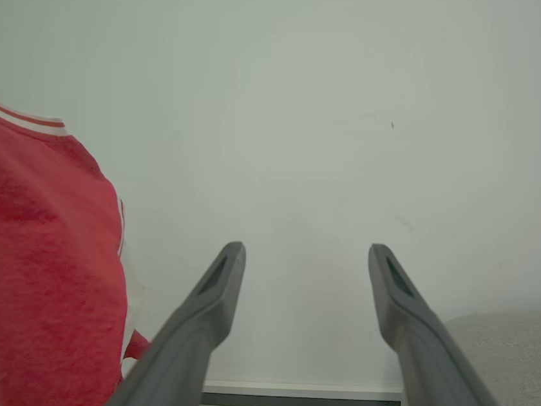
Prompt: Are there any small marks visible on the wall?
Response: Yes, there are a few small marks on the wall.

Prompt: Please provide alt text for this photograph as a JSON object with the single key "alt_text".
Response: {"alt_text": "Two grey gripper fingers in front of a plain pale wall, with red fabric with white trim on the left and a light grey rounded object at the lower right."}

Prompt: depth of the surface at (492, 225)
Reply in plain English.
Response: It's 18.8 in away.

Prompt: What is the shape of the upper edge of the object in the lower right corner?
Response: Its upper edge is rounded, forming a gentle curve.

